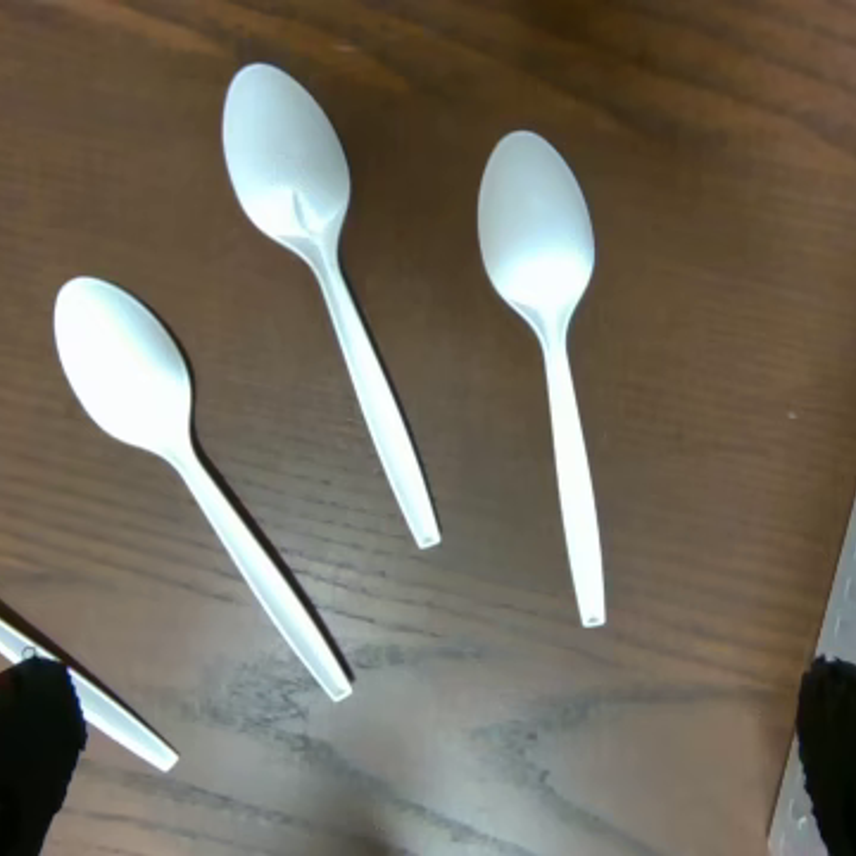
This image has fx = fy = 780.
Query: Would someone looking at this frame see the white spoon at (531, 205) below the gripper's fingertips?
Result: no
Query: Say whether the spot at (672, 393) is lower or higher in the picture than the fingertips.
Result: higher
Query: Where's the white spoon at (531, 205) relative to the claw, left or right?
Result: right
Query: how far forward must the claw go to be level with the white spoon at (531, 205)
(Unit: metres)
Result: approx. 0.188 metres
